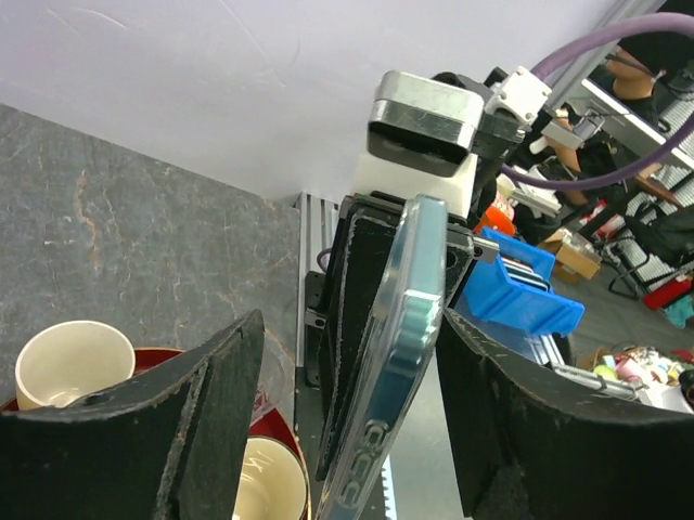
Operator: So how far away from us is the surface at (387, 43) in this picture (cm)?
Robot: 64.2
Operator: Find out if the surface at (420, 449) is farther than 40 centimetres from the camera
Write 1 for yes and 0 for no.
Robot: 1
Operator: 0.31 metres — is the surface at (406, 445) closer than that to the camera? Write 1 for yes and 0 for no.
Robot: 0
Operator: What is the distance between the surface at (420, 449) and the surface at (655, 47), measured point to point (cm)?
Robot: 79.6
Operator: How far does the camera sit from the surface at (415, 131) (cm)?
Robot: 16.0
